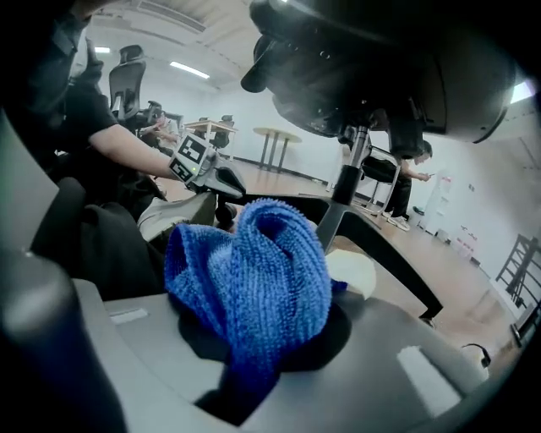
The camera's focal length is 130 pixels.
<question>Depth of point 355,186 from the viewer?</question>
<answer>0.25 meters</answer>
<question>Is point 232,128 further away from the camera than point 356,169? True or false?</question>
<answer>True</answer>
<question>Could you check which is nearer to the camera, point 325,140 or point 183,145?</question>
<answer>Point 183,145</answer>
